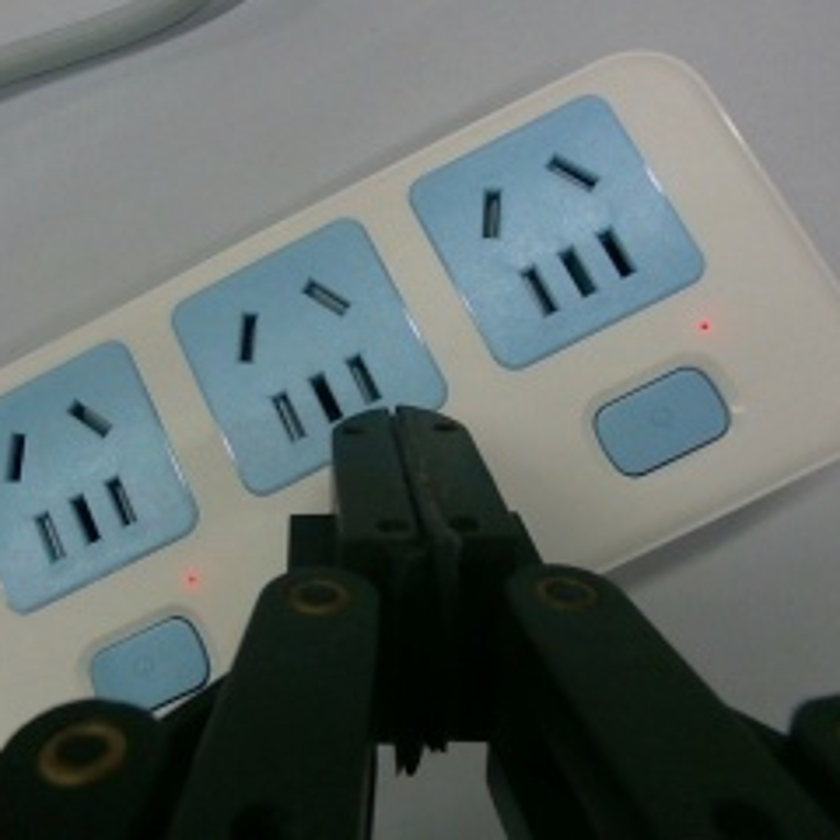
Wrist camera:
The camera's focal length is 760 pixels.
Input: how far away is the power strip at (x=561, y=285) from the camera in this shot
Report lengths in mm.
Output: about 114 mm
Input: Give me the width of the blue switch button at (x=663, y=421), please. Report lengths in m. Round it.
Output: about 0.01 m
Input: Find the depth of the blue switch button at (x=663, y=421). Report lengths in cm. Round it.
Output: about 11 cm
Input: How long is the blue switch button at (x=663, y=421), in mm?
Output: about 19 mm
